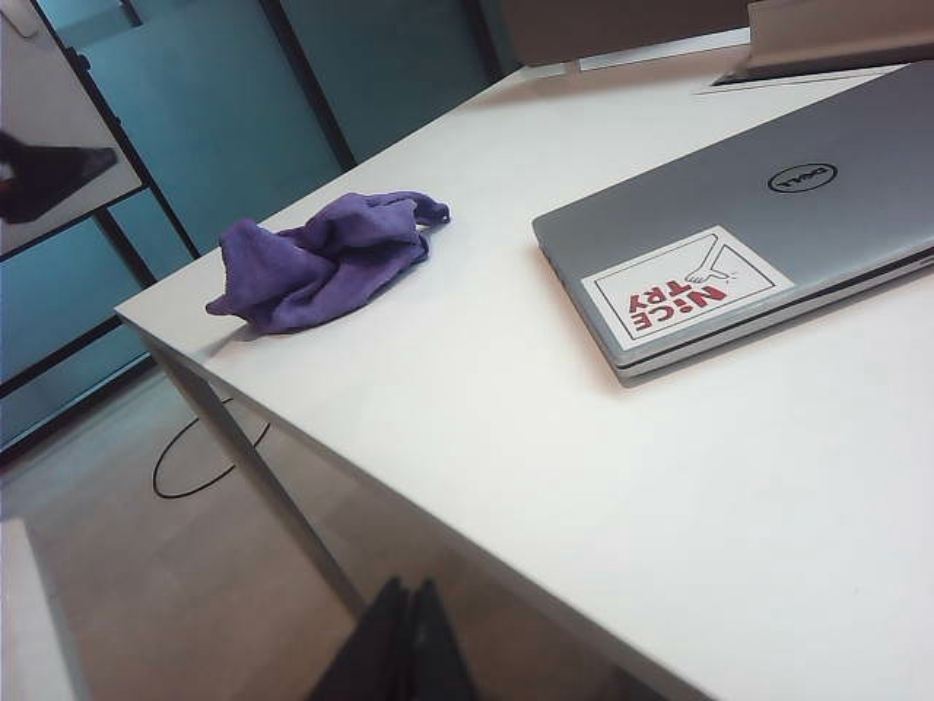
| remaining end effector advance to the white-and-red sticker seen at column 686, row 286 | 28.0 cm |
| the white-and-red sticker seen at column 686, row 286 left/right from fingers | Right: 12.3 cm |
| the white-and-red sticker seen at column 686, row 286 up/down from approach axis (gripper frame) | Down: 8.5 cm |
